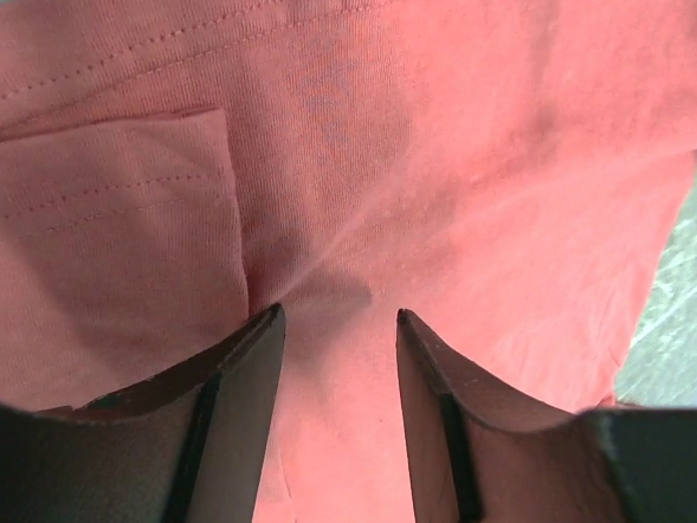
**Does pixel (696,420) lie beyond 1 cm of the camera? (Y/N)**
Y.

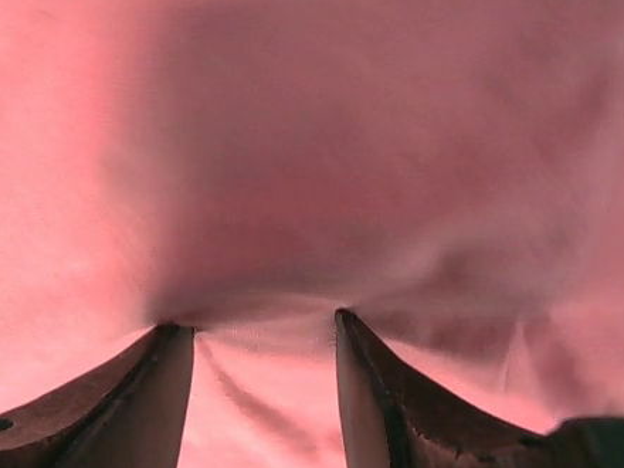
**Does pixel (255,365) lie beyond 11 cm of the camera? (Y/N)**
Y.

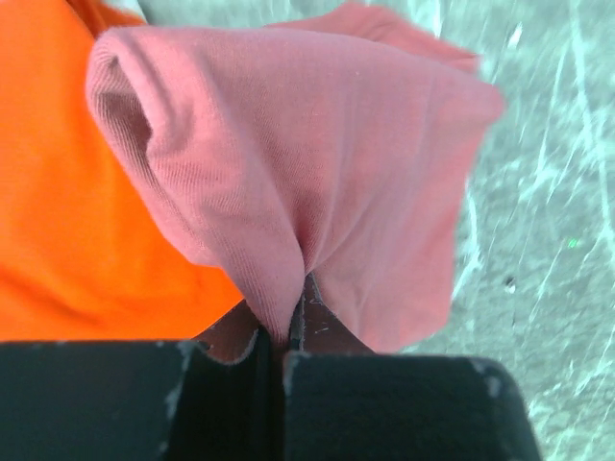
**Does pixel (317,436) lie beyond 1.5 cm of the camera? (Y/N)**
Y.

